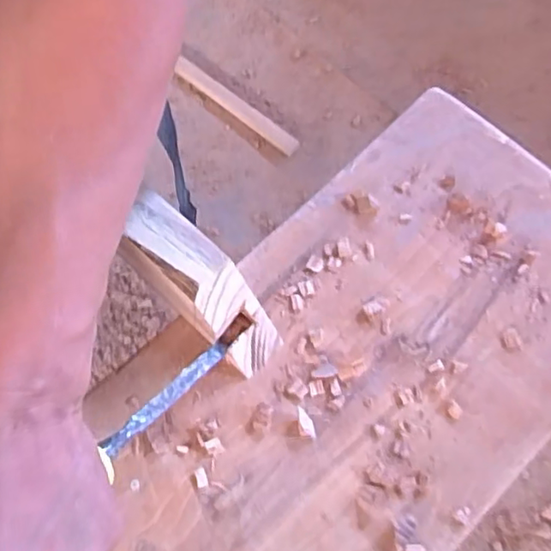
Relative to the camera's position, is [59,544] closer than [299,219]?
Yes

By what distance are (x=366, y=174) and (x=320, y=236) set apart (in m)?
0.067

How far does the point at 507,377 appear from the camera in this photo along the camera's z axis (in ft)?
1.476

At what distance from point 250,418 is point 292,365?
48 mm

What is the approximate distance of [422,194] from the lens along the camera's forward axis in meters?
0.494

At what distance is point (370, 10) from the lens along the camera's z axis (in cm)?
122.5

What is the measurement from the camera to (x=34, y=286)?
0.796 ft

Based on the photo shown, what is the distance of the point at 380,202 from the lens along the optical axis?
487mm

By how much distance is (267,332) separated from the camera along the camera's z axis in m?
0.435

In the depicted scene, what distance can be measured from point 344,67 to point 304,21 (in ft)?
0.452

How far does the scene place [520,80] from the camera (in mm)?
1196

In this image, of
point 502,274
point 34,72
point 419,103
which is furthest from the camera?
point 419,103

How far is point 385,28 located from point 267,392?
994 mm

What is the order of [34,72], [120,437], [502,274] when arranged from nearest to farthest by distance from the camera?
1. [34,72]
2. [120,437]
3. [502,274]

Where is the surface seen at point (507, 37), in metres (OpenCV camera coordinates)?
(0.457, -0.481, 1.230)

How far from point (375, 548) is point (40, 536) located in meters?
0.238

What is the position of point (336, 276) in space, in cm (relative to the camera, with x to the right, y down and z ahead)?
(4.4, -0.1, 46.7)

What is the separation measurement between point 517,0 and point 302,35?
18.08 inches

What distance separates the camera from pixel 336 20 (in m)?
1.208

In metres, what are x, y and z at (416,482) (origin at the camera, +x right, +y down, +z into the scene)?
(0.090, 0.134, 0.421)

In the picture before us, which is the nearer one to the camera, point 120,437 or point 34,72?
point 34,72

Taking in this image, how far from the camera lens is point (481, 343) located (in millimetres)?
457

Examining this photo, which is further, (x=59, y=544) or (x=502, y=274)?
(x=502, y=274)
